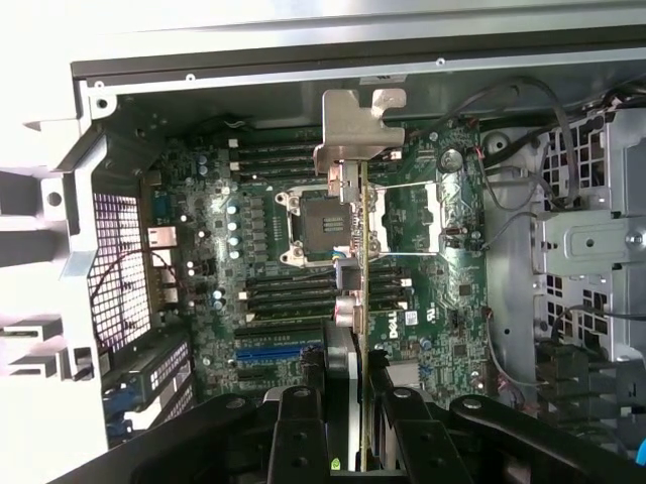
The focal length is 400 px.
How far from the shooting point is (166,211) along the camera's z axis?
0.363m

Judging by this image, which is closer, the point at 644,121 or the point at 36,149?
the point at 644,121

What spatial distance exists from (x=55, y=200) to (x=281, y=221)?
0.181 meters

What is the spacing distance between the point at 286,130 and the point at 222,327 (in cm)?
19.3

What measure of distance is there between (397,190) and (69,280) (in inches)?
10.60

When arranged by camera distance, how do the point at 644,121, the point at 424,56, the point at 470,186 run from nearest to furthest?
the point at 424,56, the point at 644,121, the point at 470,186

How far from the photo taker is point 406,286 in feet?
1.203

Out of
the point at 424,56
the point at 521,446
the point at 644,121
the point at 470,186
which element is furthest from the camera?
the point at 470,186

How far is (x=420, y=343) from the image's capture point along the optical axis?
381mm

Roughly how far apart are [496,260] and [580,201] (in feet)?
0.307

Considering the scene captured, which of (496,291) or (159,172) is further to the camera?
(496,291)

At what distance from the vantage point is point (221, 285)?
0.373m

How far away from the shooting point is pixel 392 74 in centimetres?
22.0

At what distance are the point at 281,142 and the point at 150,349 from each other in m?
0.209

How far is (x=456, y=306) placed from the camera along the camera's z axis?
380 mm

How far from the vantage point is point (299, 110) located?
1.053 feet

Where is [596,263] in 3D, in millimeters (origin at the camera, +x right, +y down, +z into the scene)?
(209, 13, 300)

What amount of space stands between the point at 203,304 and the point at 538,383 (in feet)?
1.005

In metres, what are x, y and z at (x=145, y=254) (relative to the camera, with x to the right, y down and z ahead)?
(-0.149, 0.006, 0.334)

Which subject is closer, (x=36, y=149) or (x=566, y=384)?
(x=566, y=384)

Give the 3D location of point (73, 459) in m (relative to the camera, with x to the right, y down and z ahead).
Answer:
(-0.253, 0.216, 0.399)

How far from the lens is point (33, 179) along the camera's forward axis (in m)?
0.376

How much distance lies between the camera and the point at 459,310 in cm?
38.0
